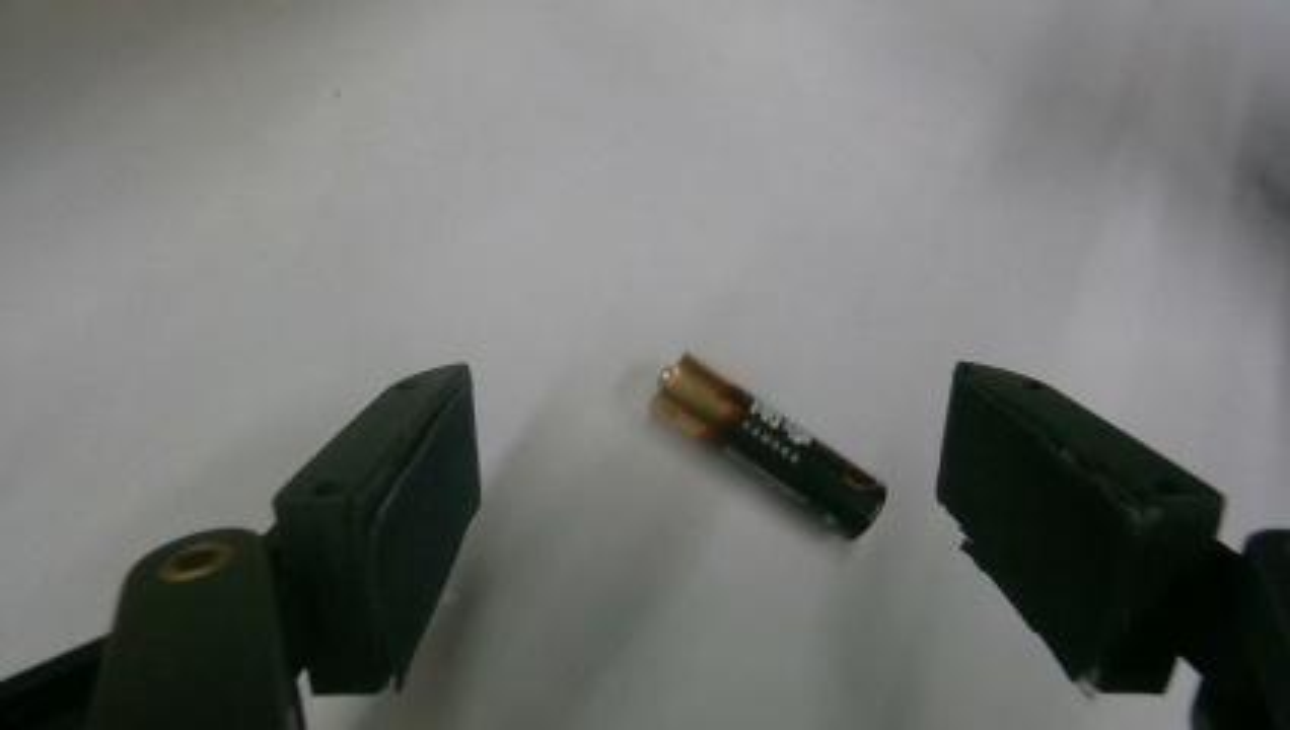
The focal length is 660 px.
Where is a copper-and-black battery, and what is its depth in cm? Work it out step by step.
Position in the image: (719, 415)
Edges: (661, 375), (875, 516)
Apparent size = √((875 - 661)² + (516 - 375)²) = 256 px
Actual size ≈ 4.9 cm
Distance from the camera = focal length · actual size / apparent size = 660 · 4.9 / 256 = 12.6 cm
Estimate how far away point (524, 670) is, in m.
0.11
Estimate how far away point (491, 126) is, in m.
0.16
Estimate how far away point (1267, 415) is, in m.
0.18
